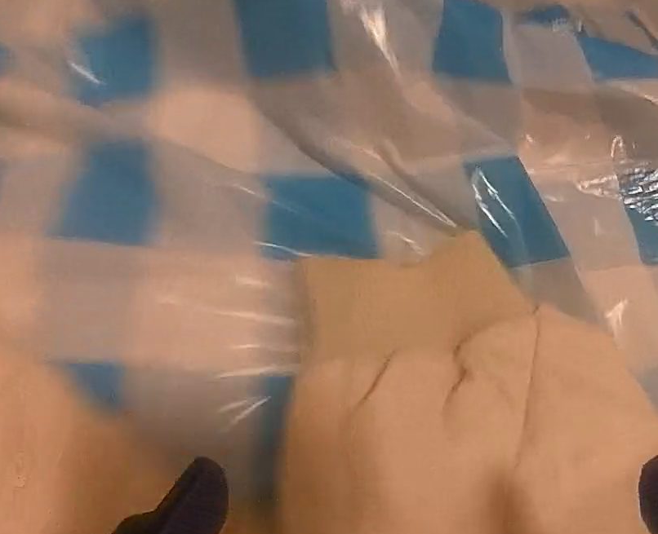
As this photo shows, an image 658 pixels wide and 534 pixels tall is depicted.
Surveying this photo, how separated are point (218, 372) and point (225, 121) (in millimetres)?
133

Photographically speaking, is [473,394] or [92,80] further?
[92,80]

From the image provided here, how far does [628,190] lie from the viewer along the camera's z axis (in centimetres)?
25.3

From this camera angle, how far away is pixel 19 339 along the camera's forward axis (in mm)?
200

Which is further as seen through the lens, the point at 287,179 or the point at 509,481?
the point at 287,179

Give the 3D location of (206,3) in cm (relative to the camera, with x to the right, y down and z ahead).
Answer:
(-7.7, -15.1, 25.6)

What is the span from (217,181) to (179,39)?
10.0 cm

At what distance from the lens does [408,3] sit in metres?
0.23

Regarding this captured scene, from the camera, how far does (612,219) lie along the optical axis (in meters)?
0.24

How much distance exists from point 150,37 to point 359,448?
258 millimetres

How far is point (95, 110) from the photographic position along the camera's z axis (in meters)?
0.26

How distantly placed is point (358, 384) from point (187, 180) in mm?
137

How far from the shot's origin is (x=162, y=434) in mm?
182

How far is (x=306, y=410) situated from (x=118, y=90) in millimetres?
211

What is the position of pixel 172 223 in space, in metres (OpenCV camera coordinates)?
(-0.078, -0.022, 0.241)

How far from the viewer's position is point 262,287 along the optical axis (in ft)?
0.76

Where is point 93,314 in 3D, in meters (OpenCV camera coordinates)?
(-0.111, 0.019, 0.216)

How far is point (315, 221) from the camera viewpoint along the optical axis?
0.816ft

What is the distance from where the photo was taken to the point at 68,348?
0.665ft

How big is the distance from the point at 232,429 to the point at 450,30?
0.731ft

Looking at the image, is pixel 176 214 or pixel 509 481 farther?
pixel 176 214
